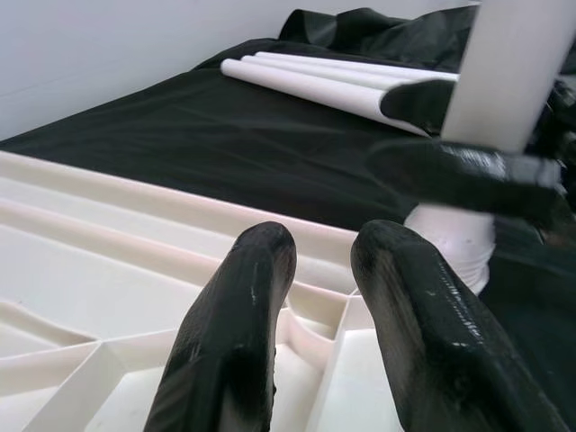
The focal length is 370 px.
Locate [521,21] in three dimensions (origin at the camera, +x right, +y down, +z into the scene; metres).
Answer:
(0.092, -0.076, 0.143)

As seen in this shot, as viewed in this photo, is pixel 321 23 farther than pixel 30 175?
Yes

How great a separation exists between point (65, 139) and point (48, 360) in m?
0.322

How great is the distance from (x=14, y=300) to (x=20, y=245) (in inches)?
2.49

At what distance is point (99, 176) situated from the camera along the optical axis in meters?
0.319

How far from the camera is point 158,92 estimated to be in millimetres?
563

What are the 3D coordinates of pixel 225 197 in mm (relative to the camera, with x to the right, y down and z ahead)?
(-57, -16, 331)

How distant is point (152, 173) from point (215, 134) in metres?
0.098

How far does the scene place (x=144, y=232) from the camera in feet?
0.905

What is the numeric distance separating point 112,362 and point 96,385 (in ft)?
0.045

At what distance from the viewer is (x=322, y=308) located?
21.1 centimetres

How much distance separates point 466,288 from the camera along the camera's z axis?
2.59 inches

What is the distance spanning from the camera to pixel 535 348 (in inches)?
8.13

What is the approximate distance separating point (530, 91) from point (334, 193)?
19.0 cm

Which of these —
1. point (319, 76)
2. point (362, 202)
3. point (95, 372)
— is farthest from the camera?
point (319, 76)

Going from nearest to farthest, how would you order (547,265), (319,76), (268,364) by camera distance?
1. (268,364)
2. (547,265)
3. (319,76)

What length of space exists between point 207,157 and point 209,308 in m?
0.347

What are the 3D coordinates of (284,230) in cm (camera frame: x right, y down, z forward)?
(-0.1, 0.4, 9.4)

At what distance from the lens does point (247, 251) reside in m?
0.079

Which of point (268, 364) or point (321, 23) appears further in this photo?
point (321, 23)

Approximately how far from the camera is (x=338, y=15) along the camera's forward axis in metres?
0.712

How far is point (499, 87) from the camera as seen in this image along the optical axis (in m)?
0.155

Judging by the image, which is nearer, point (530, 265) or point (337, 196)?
point (530, 265)
